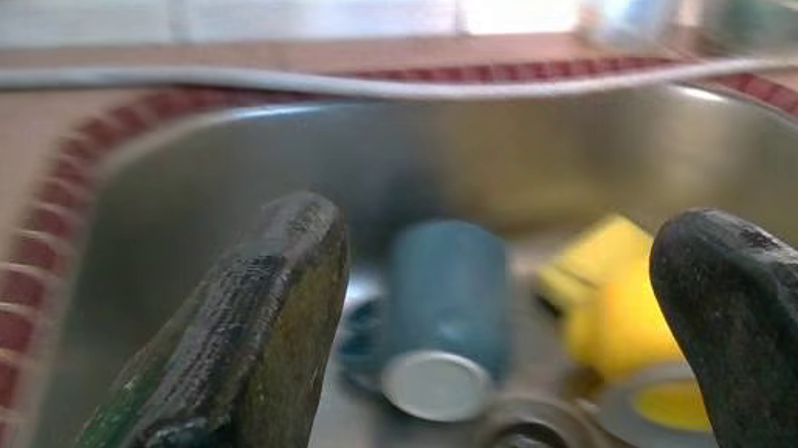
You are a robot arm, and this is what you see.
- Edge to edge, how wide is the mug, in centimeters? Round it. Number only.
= 8
